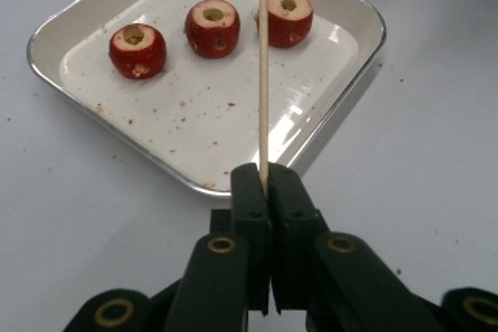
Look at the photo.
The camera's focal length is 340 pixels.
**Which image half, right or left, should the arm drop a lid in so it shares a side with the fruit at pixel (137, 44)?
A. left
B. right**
A. left

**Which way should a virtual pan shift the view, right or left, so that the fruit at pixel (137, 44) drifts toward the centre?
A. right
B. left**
B. left

